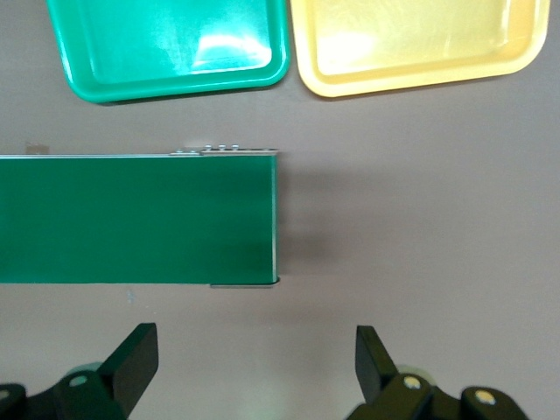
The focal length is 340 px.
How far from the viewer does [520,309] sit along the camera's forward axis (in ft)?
1.583

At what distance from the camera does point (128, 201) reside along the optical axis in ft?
1.212

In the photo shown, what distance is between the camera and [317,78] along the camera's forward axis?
0.373 m

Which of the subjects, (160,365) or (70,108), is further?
(160,365)

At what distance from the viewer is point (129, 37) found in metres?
0.386

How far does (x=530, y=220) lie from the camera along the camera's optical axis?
444 mm

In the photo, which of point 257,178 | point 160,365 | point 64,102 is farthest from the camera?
point 160,365

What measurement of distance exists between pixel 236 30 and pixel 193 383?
1.658 feet

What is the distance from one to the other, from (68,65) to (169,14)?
0.126 m

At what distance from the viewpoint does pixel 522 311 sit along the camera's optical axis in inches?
19.03

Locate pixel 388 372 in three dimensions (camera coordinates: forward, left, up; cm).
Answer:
(11.4, -3.6, -5.5)

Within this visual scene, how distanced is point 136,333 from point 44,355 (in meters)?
0.518

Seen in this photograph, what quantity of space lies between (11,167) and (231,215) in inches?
9.47

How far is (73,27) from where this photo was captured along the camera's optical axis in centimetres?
37.5

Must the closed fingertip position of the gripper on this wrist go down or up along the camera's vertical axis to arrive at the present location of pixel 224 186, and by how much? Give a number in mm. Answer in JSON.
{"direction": "up", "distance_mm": 86}

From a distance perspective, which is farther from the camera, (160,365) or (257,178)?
(160,365)

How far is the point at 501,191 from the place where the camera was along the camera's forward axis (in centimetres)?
43.4

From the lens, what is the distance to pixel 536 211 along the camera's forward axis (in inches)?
17.34

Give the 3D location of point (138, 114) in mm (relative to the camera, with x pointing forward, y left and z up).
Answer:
(412, 176, 119)

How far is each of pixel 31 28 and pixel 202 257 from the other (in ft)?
1.079

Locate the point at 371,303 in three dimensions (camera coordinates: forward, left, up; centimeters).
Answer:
(48.3, -12.7, -13.1)

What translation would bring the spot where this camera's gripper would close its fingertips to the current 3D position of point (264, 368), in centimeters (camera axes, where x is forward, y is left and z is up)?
(35.3, 1.6, -18.2)

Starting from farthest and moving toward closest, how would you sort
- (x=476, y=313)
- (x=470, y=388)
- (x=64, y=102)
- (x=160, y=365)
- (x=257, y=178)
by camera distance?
(x=160, y=365) > (x=476, y=313) > (x=64, y=102) > (x=257, y=178) > (x=470, y=388)

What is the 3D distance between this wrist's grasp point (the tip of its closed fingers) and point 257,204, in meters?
0.220

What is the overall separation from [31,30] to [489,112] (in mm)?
547

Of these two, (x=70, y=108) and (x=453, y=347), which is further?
(x=453, y=347)

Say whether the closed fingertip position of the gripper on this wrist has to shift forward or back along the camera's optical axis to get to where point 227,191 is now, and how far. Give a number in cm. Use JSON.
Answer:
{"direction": "forward", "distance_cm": 20.4}
